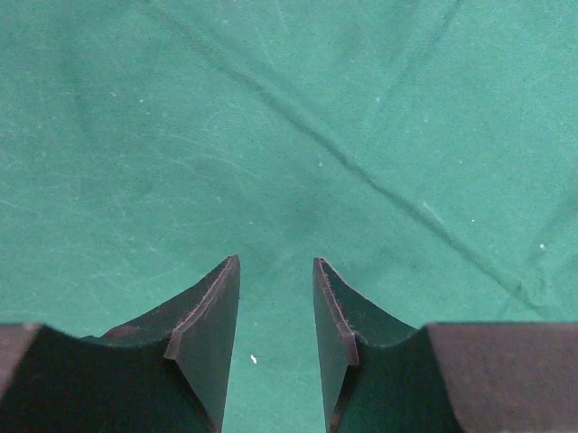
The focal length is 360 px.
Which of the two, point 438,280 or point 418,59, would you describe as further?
point 438,280

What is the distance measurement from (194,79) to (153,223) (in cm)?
8.5

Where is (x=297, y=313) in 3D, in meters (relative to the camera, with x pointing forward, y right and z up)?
(0.218, 0.003, -0.057)

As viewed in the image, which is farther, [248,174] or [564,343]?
[248,174]

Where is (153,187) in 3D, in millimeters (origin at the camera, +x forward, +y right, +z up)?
(203, -80, 19)

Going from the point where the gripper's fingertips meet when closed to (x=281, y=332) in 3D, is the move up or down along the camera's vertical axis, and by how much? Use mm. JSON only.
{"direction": "down", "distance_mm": 51}

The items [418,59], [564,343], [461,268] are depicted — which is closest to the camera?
[564,343]

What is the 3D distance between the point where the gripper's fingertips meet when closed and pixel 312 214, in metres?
0.065

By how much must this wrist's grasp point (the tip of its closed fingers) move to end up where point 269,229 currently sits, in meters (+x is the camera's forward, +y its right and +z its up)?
(0.060, -0.006, 0.014)

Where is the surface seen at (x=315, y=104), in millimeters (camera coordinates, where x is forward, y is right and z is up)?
(196, 13, 65)

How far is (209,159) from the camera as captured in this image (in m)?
0.201

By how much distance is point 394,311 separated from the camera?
8.61 inches

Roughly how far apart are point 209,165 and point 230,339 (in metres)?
0.109

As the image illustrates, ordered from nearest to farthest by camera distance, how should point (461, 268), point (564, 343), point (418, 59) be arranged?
point (564, 343), point (418, 59), point (461, 268)

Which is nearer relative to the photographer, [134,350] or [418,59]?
[134,350]

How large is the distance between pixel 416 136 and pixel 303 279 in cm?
10.6

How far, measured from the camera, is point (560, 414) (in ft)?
0.094

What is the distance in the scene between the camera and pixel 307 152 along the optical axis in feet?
0.660

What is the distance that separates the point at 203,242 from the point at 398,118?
133mm

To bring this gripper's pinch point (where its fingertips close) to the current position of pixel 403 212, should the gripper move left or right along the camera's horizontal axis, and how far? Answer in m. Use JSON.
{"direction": "right", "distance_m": 0.072}

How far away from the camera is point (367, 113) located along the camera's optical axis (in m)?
0.198

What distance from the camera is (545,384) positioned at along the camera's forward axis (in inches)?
1.18

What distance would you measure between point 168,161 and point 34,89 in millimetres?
81

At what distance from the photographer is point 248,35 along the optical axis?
189mm

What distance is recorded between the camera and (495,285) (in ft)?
0.710

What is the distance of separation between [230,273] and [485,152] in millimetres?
164

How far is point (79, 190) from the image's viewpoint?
0.203 m
